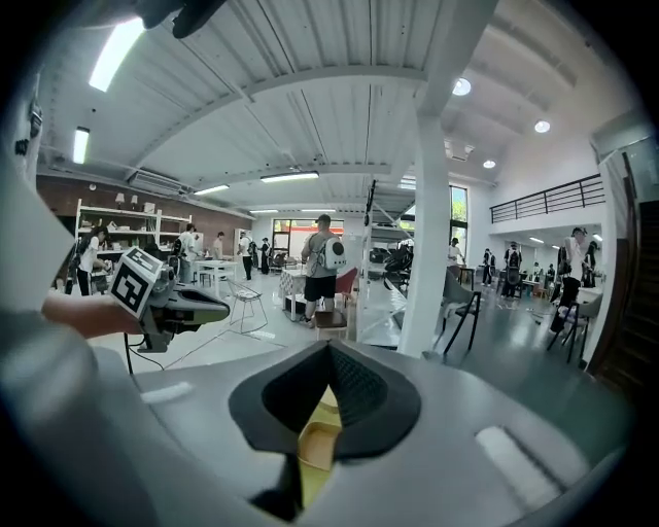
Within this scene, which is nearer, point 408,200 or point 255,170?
point 408,200

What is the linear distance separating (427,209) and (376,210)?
1.25 meters

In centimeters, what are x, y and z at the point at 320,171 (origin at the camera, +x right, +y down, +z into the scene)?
(-15.0, -181.5, 281.4)

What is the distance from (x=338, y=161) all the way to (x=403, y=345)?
10.125 feet

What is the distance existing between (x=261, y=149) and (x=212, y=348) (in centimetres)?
309.8

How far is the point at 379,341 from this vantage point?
1.64 meters

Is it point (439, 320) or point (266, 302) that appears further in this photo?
point (266, 302)

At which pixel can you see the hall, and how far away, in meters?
[320,262], 2.039 meters

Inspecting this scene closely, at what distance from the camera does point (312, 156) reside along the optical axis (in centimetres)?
253.6

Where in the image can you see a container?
(318, 443)

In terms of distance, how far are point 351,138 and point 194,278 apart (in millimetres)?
4606

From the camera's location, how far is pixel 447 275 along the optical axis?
1181mm

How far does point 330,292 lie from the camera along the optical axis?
2245 millimetres

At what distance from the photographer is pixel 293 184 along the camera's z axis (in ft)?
12.21

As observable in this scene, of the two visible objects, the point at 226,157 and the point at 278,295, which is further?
the point at 278,295

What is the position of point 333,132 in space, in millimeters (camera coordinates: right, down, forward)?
(70, -1901, 1865)

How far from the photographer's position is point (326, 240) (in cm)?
201.9

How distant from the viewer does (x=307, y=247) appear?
83.02 inches

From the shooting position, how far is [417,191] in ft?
4.10
